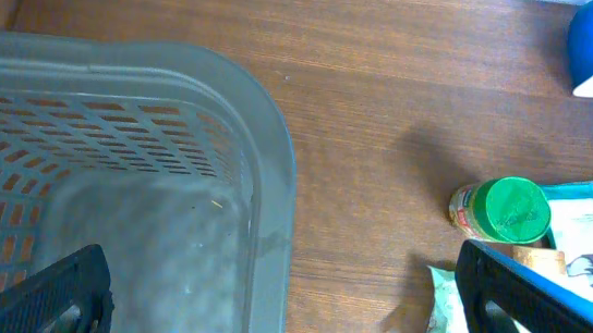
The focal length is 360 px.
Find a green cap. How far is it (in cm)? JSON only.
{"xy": [512, 207], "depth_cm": 35.4}
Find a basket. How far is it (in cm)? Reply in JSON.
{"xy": [115, 147], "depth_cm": 31.0}
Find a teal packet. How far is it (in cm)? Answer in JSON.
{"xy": [590, 233], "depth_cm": 41.1}
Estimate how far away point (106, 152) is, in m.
0.329
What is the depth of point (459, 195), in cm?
41.3
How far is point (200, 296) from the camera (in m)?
0.382
